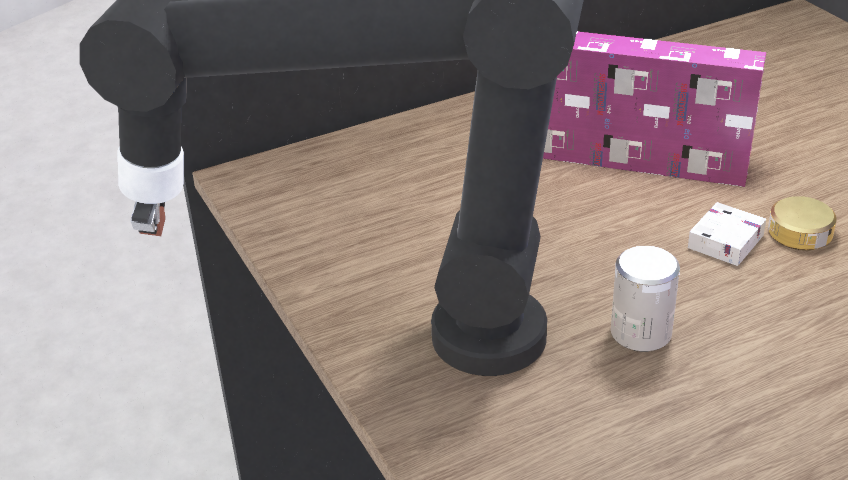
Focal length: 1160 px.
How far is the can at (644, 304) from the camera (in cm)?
140.3
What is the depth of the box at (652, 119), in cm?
171.4
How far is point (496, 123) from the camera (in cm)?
119.1
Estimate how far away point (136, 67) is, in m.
1.203
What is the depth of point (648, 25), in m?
2.051
